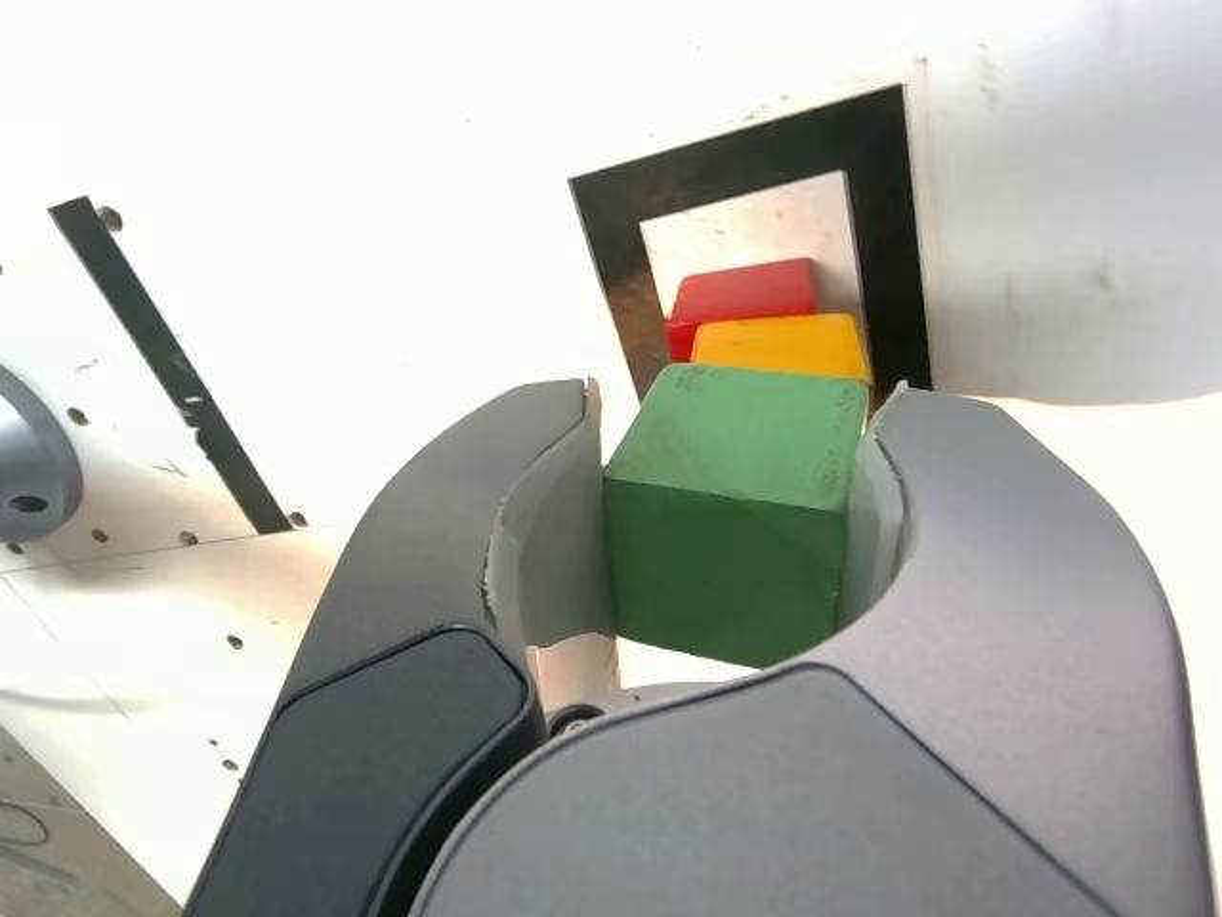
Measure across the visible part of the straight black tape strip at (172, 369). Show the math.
True size ≈ 14.9 cm
Endpoints: (66, 203), (276, 531)
Size in the image = √((276 - 66)² + (531 - 203)²) = 389 px
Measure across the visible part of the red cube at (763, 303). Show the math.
True size ≈ 4.2 cm
Endpoints: (669, 319), (818, 294)
Size in the image = √((818 - 669)² + (319 - 294)²) = 151 px
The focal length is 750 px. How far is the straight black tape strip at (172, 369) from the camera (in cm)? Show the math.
Distance from the camera = focal length · true size / size in the image = 750 · 14.9 / 389 = 28.7 cm
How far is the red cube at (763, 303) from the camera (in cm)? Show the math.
Distance from the camera = focal length · true size / size in the image = 750 · 4.2 / 151 = 20.9 cm
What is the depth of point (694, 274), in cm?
23.6
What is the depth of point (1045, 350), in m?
0.227
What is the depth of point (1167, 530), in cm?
25.0
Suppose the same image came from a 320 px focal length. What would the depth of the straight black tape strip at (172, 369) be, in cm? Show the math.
Distance from the camera = focal length · true size / size in the image = 320 · 14.9 / 389 = 12.3 cm
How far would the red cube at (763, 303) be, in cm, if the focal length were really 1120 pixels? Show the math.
Distance from the camera = focal length · true size / size in the image = 1120 · 4.2 / 151 = 31.2 cm
